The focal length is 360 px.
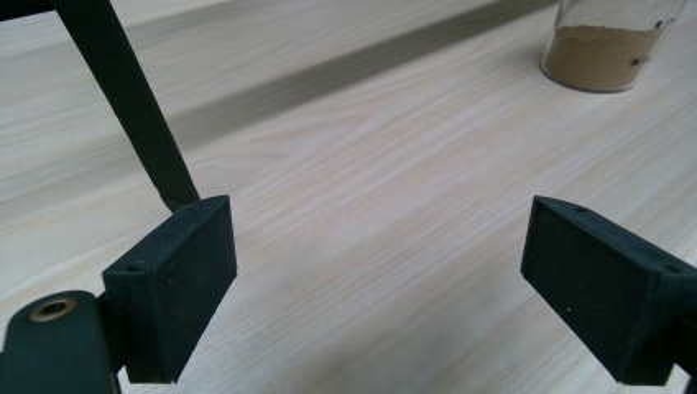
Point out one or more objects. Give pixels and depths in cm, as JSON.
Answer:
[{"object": "brown jar", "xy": [613, 50], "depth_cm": 22.6}]

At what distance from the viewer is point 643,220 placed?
0.161 metres

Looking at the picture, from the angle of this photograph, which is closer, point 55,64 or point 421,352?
point 421,352

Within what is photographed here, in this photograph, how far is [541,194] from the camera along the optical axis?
17.4 centimetres

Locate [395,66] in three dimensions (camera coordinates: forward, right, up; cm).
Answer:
(27.8, 3.6, 10.2)

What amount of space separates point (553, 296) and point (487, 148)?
0.128 m

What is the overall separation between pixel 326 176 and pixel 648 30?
0.215 meters

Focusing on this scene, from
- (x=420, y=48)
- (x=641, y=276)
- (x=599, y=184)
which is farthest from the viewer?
(x=420, y=48)

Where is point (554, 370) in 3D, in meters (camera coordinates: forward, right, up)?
(0.119, 0.069, -0.058)

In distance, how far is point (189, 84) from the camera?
0.892 feet

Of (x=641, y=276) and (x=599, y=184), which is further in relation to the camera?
(x=599, y=184)

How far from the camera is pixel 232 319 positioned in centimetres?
13.7

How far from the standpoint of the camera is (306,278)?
148mm

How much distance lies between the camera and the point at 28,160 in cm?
21.5

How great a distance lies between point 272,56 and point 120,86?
0.733 ft

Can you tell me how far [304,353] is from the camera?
0.126 m

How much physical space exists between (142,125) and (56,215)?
0.392 feet

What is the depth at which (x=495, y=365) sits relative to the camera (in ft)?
0.396
